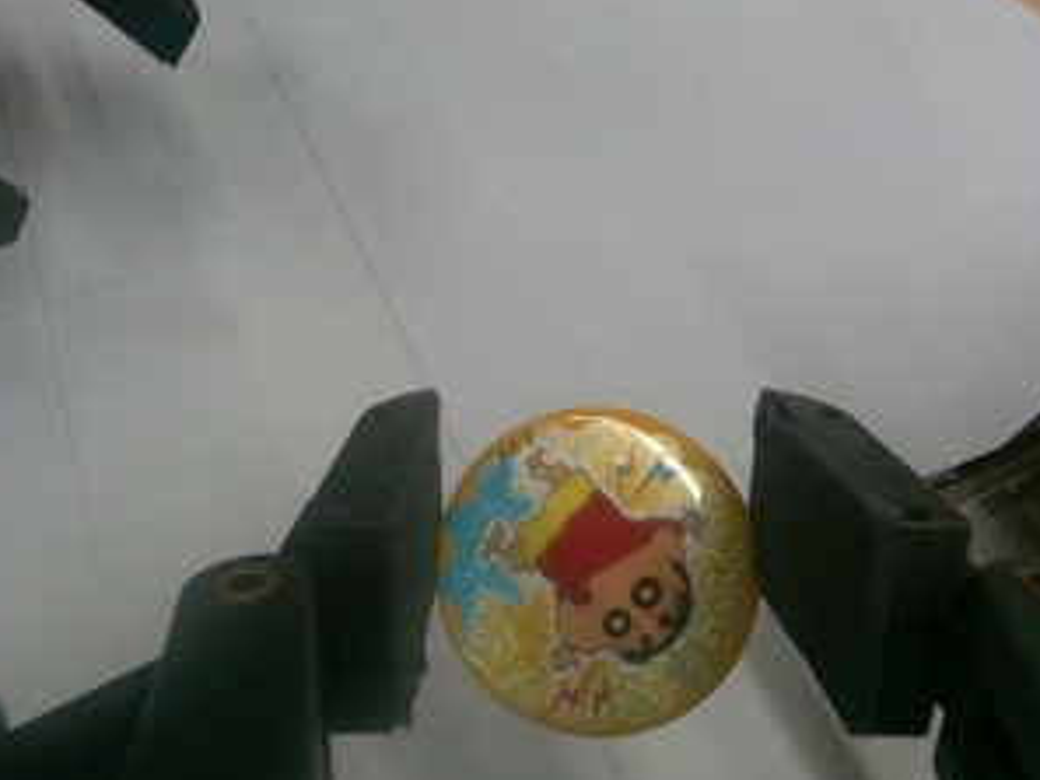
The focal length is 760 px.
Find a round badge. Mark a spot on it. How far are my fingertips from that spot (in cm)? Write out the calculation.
Where the fingertips would meet: pixel (591, 452), depth ≈ 11.2 cm
Round badge: pixel (597, 557), depth ≈ 8.4 cm
Forward = object depth - fingertip depth = 8.4 - 11.2 = -2.8 cm
Right of the fingertips ≈ -0.2 cm
Down from the fingertips ≈ 1.0 cm
Straight-line distance = √(forward² + right² + down²) = √((-2.8)² + (-0.2)² + 1.0²) = 3.0 cm
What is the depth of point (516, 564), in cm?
8.4
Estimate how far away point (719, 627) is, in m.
0.08
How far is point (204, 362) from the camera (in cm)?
21.3
